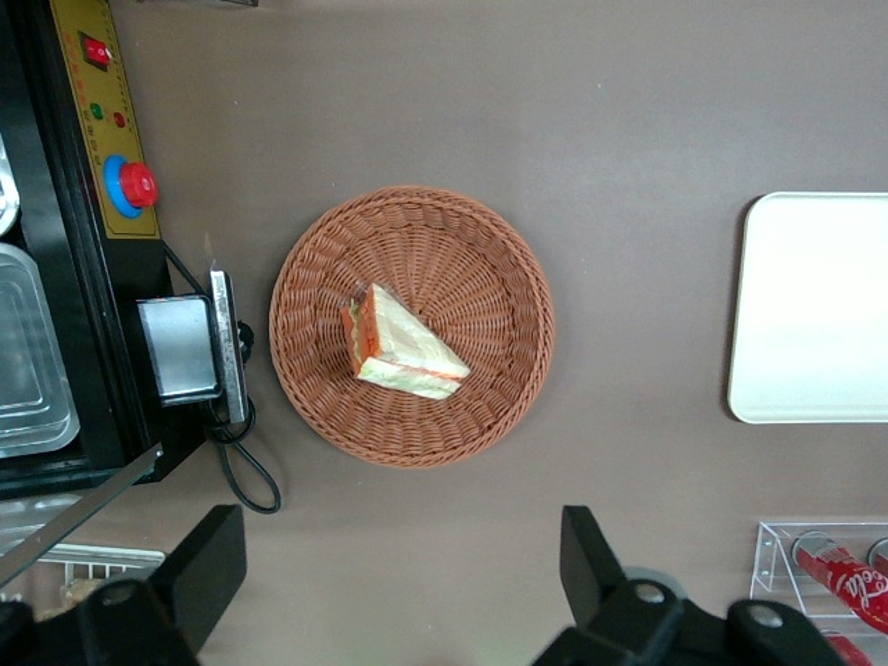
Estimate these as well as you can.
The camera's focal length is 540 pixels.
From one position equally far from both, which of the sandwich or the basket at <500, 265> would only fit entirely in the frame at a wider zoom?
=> the basket
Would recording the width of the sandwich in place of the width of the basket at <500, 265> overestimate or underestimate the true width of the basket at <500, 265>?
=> underestimate
